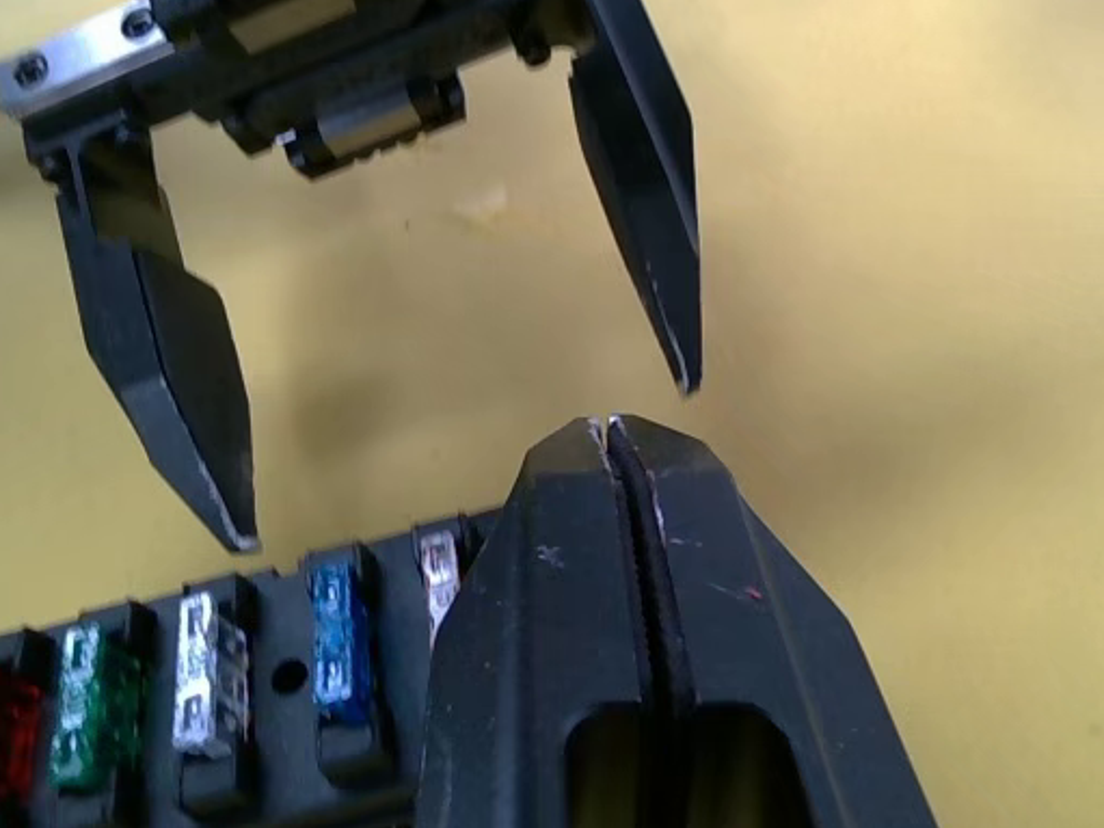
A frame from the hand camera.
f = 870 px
What's the biggest dimension of the blue fuse at (344,688)?
1.9 centimetres

